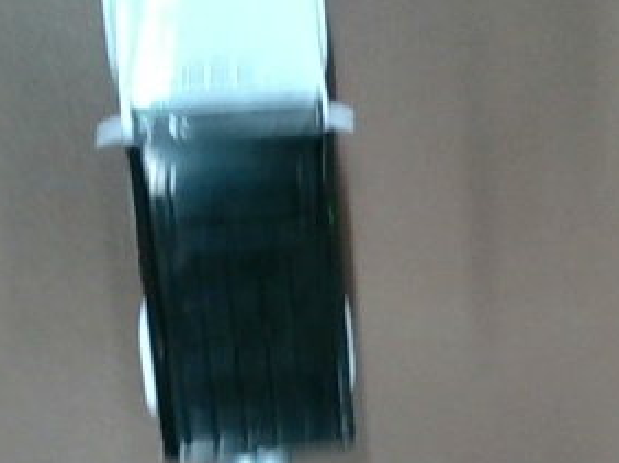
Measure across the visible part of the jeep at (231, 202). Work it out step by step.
True span: about 4.9 cm
Opposite edges: (131, 204), (340, 201)
Span in pixels = sqrt((340 - 131)^2 + (204 - 201)^2) = 209 px
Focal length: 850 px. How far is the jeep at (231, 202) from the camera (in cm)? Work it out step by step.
Depth = focal length * true span / span in pixels = 850 * 4.9 / 209 = 19.9 cm
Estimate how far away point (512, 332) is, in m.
0.244
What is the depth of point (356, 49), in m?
0.225
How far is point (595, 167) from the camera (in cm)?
23.9
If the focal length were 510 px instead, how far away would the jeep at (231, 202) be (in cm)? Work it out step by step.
Depth = focal length * true span / span in pixels = 510 * 4.9 / 209 = 12.0 cm
